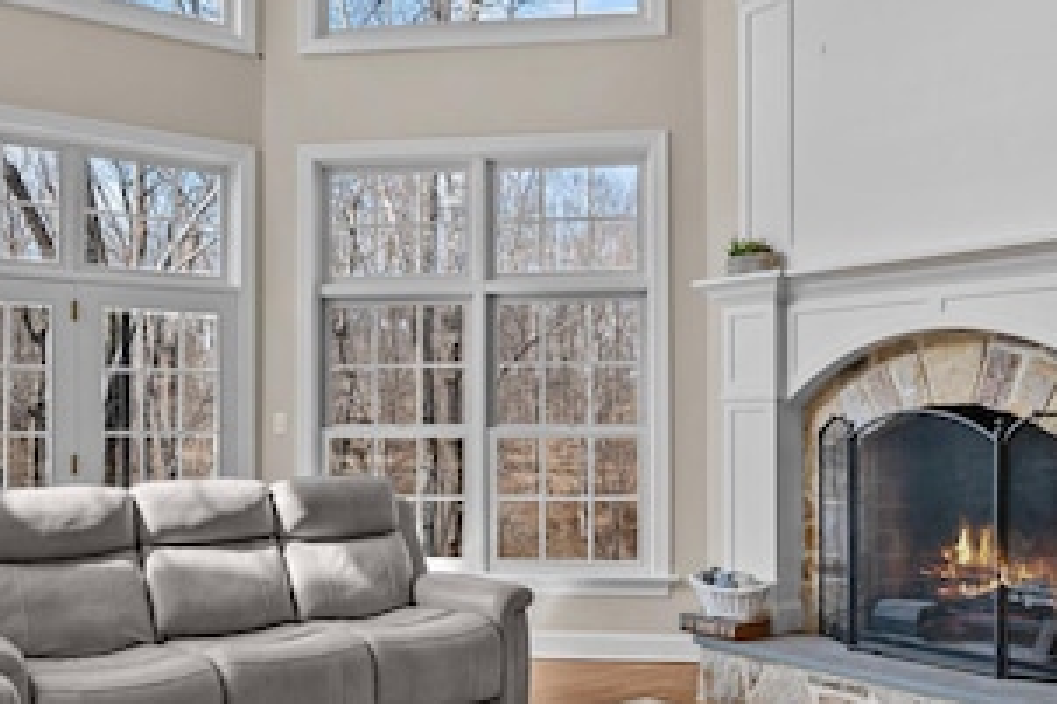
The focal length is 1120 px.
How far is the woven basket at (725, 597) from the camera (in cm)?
487.1
